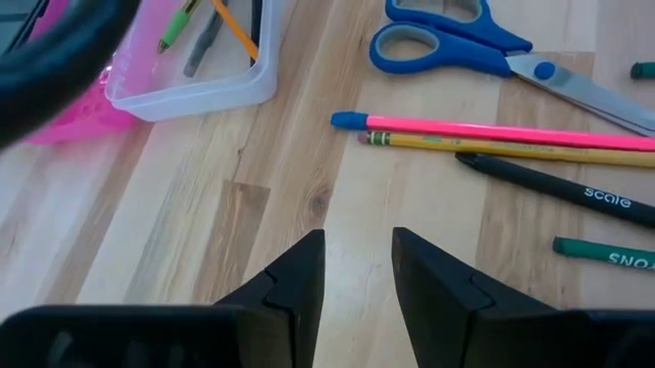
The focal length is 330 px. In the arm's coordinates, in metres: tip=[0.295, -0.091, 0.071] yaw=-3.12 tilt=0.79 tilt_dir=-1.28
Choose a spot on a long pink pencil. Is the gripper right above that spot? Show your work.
Long pink pencil: at (346, 119)
Spot straight below the gripper: (386, 278)
Gap right in the picture ≈ -0.018 m
Gap up in the picture ≈ 0.101 m
Picture right, in the arm's axes = (cos(yaw), sin(yaw)) = (cos(-3.12), sin(-3.12)) = (-1.000, -0.022)
Picture up, in the arm's axes = (-sin(yaw), cos(yaw)) = (0.022, -1.000)
Move = gap right × picture right + gap up × picture up = -0.018 × (-1.000, -0.022) + 0.101 × (0.022, -1.000) = (0.020, -0.101) m
New position = tip + move = (0.295, -0.091) + (0.020, -0.101) = (0.315, -0.192) m
Distance to move = √(0.020² + (-0.101)²) = 0.103 m
Lined up (within 0.02 m)? 0.103 ≥ 0.02, so no
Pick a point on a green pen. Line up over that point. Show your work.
Green pen: at (178, 24)
Spot straight below the gripper: (386, 278)
Gap right in the picture ≈ -0.167 m
Gap up in the picture ≈ 0.226 m
Picture right, in the arm's axes = (cos(yaw), sin(yaw)) = (cos(-3.12), sin(-3.12)) = (-1.000, -0.022)
Picture up, in the arm's axes = (-sin(yaw), cos(yaw)) = (0.022, -1.000)
Move = gap right × picture right + gap up × picture up = -0.167 × (-1.000, -0.022) + 0.226 × (0.022, -1.000) = (0.172, -0.222) m
New position = tip + move = (0.295, -0.091) + (0.172, -0.222) = (0.467, -0.313) m
Distance to move = √(0.172² + (-0.222)²) = 0.281 m
Already lined up (within 0.02 m)? 0.281 ≥ 0.02, so no
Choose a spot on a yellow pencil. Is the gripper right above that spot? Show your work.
Yellow pencil: at (379, 138)
Spot straight below the gripper: (386, 278)
Gap right in the picture ≈ 0.002 m
Gap up in the picture ≈ 0.084 m
Picture right, in the arm's axes = (cos(yaw), sin(yaw)) = (cos(-3.12), sin(-3.12)) = (-1.000, -0.022)
Picture up, in the arm's axes = (-sin(yaw), cos(yaw)) = (0.022, -1.000)
Move = gap right × picture right + gap up × picture up = 0.002 × (-1.000, -0.022) + 0.084 × (0.022, -1.000) = (0.000, -0.084) m
New position = tip + move = (0.295, -0.091) + (0.000, -0.084) = (0.295, -0.175) m
Distance to move = √(0.000² + (-0.084)²) = 0.084 m
Lined up (within 0.02 m)? 0.084 ≥ 0.02, so no
